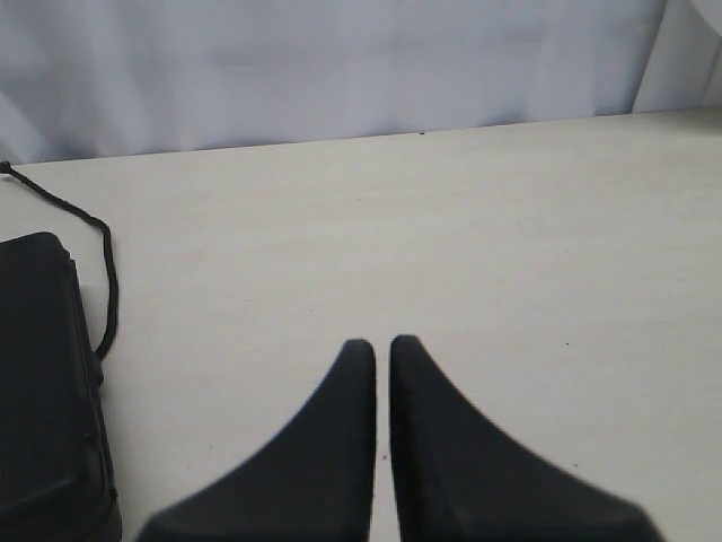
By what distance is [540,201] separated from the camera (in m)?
0.569

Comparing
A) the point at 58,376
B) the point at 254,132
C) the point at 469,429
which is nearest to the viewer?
the point at 469,429

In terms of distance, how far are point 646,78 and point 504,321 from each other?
467mm

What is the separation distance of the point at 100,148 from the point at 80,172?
54 millimetres

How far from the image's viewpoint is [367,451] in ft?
0.252

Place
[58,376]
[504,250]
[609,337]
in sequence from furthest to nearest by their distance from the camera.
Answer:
1. [504,250]
2. [609,337]
3. [58,376]

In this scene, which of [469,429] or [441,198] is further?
[441,198]

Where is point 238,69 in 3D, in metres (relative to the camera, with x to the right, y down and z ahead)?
(-0.144, -0.215, 0.665)

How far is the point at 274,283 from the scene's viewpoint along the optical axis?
18.42 inches

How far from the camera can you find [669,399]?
35.5cm

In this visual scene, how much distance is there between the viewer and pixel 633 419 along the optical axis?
34.2 cm

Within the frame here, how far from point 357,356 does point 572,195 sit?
52.5cm

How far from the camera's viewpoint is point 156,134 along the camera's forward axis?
2.304 ft

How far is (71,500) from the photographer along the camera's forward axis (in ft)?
0.839

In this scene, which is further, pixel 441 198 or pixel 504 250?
pixel 441 198

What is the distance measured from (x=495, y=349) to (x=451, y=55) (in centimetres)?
41.2

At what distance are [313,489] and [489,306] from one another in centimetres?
38.8

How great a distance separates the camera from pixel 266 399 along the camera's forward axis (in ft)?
1.191

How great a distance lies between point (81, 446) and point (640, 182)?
56.7 centimetres

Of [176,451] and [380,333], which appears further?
[380,333]

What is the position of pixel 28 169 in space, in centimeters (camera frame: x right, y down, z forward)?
(-39.7, -9.6, 67.4)

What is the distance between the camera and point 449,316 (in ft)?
1.396

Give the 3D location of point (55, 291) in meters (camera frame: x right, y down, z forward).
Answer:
(-0.202, 0.028, 0.373)
